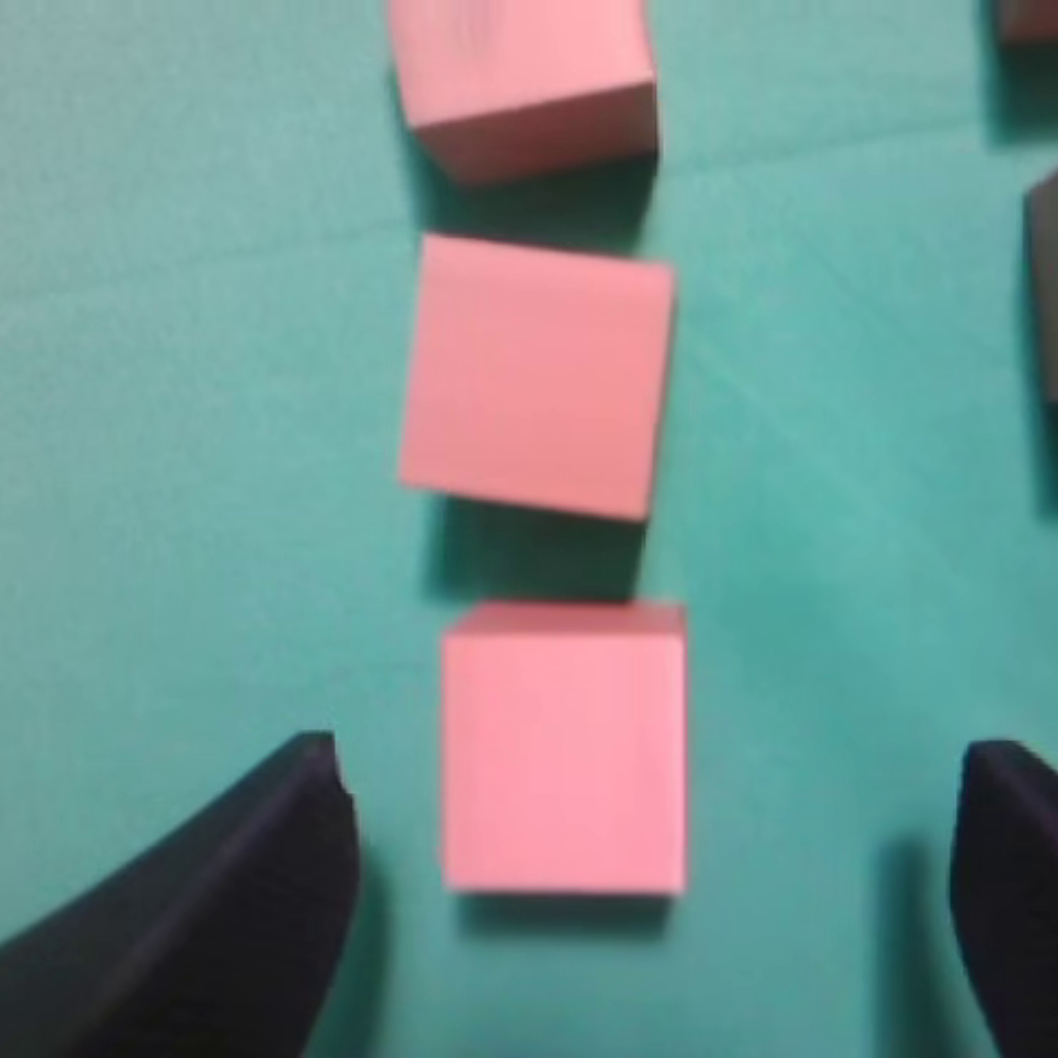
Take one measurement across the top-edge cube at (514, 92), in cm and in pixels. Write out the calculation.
Actual size ≈ 3.0 cm
Opposite edges: (402, 92), (655, 92)
Size in pixels = 655 - 402 = 253 px
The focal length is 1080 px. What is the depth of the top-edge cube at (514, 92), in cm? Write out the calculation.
Distance from the camera = focal length × actual size / size in pixels = 1080 × 3.0 / 253 = 12.8 cm
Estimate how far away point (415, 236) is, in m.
0.16
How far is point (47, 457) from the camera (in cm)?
16.0
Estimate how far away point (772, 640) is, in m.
0.16
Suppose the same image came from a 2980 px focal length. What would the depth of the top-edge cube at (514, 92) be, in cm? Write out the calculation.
Distance from the camera = focal length × actual size / size in pixels = 2980 × 3.0 / 253 = 35.3 cm
